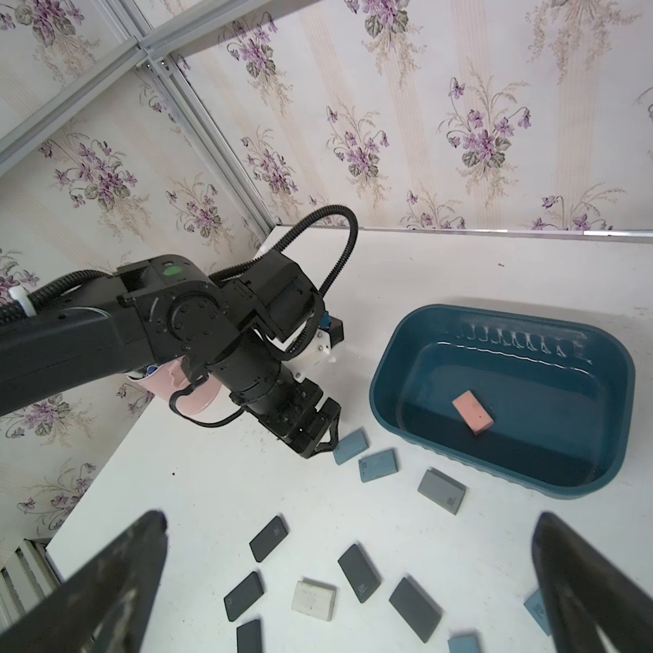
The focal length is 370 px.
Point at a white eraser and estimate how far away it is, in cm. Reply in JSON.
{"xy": [314, 599], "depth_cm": 38.7}
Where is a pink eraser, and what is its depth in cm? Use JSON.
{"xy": [467, 406], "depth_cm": 42.9}
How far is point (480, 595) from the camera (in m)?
0.339
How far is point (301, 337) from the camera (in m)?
0.378
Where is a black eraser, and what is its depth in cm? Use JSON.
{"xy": [246, 592], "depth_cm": 41.8}
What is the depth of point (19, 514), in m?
0.617
